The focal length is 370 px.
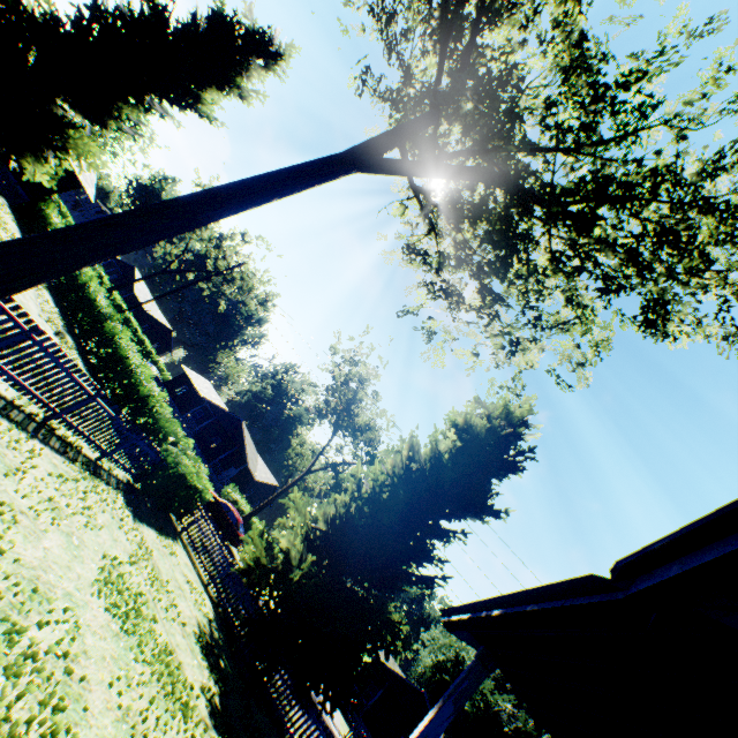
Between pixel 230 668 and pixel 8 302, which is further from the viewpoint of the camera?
pixel 230 668

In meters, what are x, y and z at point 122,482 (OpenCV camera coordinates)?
(-8.09, 3.73, 12.12)

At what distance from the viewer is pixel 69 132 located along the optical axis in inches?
802

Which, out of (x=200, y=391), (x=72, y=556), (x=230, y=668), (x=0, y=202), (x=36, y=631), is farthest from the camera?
(x=200, y=391)

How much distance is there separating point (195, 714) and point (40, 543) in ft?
15.9

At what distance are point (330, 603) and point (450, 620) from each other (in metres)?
9.34

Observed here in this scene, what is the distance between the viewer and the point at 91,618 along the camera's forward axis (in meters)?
6.18

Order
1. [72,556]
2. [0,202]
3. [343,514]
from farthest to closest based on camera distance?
[0,202]
[343,514]
[72,556]

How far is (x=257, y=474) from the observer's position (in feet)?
152

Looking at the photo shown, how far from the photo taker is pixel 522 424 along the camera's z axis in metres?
17.8

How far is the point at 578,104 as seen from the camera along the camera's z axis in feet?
32.7

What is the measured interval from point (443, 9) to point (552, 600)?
17528 millimetres

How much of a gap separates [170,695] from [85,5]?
93.0 ft

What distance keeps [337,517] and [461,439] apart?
20.8 ft

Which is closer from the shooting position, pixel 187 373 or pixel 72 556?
pixel 72 556

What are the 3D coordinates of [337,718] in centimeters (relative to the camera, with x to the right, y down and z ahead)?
(-236, 2602, 2744)

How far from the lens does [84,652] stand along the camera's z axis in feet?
18.1

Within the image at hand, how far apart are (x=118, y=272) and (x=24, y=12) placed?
58.0 m

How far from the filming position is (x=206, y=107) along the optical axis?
24266mm

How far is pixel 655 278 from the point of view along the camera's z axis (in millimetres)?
7770

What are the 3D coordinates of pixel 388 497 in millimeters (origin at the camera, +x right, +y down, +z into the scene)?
(707, 4777, 13711)

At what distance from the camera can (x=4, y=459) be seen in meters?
6.51

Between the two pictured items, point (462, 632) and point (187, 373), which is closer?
point (462, 632)
